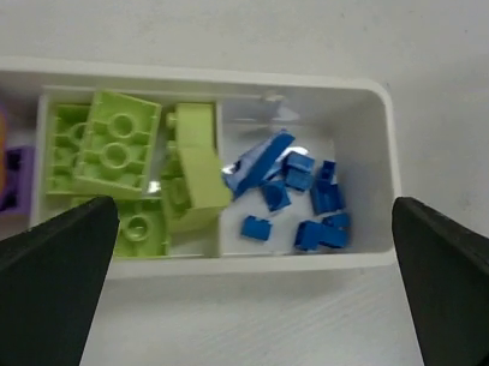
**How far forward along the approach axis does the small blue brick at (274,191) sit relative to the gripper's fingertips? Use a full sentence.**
The approach depth from the fingertips to the small blue brick at (274,191) is about 2.9 in.

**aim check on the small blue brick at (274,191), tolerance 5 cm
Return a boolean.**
False

